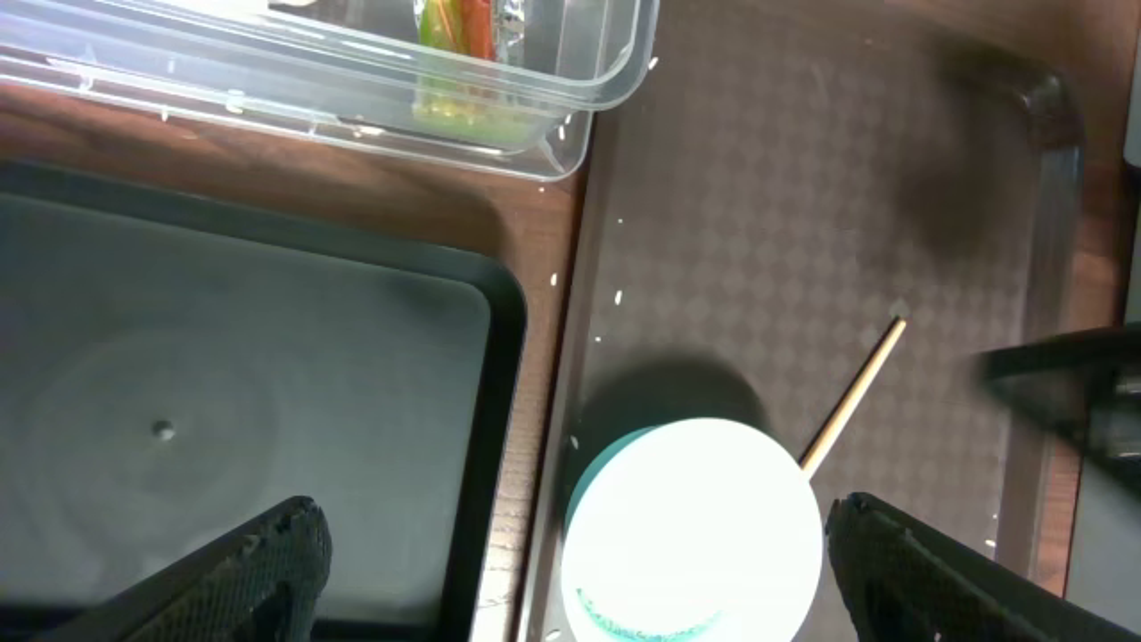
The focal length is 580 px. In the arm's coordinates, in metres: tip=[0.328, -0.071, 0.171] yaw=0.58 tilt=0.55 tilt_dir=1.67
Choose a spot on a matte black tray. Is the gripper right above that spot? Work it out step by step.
Matte black tray: at (259, 357)
Going straight down, the gripper lands at: (466, 404)
Gap right in the picture ≈ -0.088 m
Gap up in the picture ≈ 0.021 m
Picture right, in the arm's axes = (cos(yaw), sin(yaw)) = (cos(0.58), sin(0.58)) = (0.836, 0.548)
Picture up, in the arm's axes = (-sin(yaw), cos(yaw)) = (-0.548, 0.836)
Move = gap right × picture right + gap up × picture up = -0.088 × (0.836, 0.548) + 0.021 × (-0.548, 0.836) = (-0.085, -0.031) m
Target = tip + move = (0.328, -0.071) + (-0.085, -0.031) = (0.243, -0.102) m
Distance to move = √((-0.085)² + (-0.031)²) = 0.090 m
Lined up (within 0.02 m)? 0.090 ≥ 0.02, so no
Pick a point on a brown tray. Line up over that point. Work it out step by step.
Brown tray: at (838, 161)
Going straight down, the gripper lands at: (466, 404)
Gap right in the picture ≈ 0.198 m
Gap up in the picture ≈ 0.129 m
Picture right, in the arm's axes = (cos(yaw), sin(yaw)) = (cos(0.58), sin(0.58)) = (0.836, 0.548)
Picture up, in the arm's axes = (-sin(yaw), cos(yaw)) = (-0.548, 0.836)
Move = gap right × picture right + gap up × picture up = 0.198 × (0.836, 0.548) + 0.129 × (-0.548, 0.836) = (0.095, 0.216) m
Target = tip + move = (0.328, -0.071) + (0.095, 0.216) = (0.423, 0.145) m
Distance to move = √(0.095² + 0.216²) = 0.236 m
Lined up to begin with (within 0.02 m)? 0.236 ≥ 0.02, so no
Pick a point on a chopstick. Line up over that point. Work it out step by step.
Chopstick: at (849, 402)
Going straight down, the gripper lands at: (466, 404)
Gap right in the picture ≈ 0.207 m
Gap up in the picture ≈ -0.003 m
Picture right, in the arm's axes = (cos(yaw), sin(yaw)) = (cos(0.58), sin(0.58)) = (0.836, 0.548)
Picture up, in the arm's axes = (-sin(yaw), cos(yaw)) = (-0.548, 0.836)
Move = gap right × picture right + gap up × picture up = 0.207 × (0.836, 0.548) + (-0.003) × (-0.548, 0.836) = (0.175, 0.111) m
Target = tip + move = (0.328, -0.071) + (0.175, 0.111) = (0.503, 0.040) m
Distance to move = √(0.175² + 0.111²) = 0.207 m
Lined up to begin with (within 0.02 m)? 0.207 ≥ 0.02, so no
